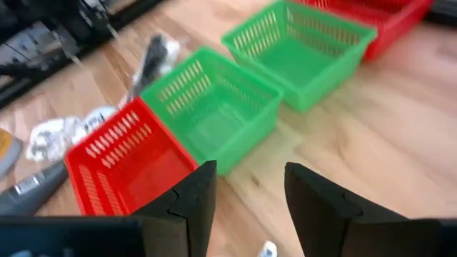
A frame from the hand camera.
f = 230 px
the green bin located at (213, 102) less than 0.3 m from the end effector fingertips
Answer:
yes
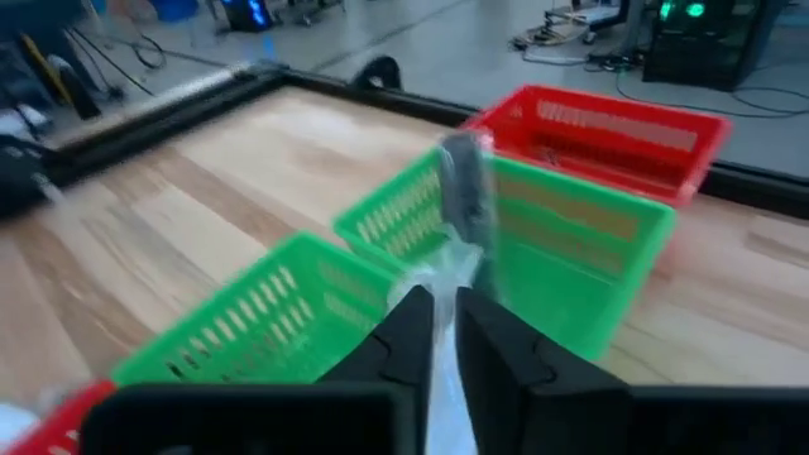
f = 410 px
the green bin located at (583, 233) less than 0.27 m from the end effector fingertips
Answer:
yes
